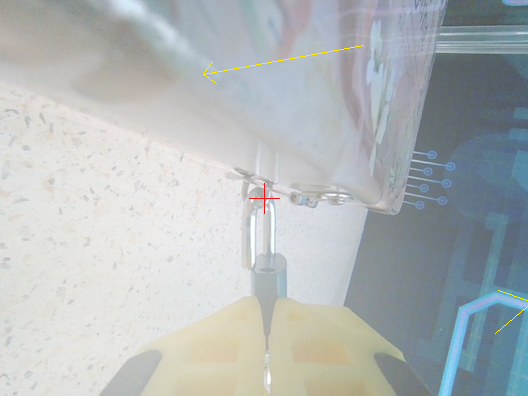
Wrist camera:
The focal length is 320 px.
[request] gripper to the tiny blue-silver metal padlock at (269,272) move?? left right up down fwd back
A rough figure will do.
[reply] Shift 0 mm to the right, 13 mm up and 3 mm forward.
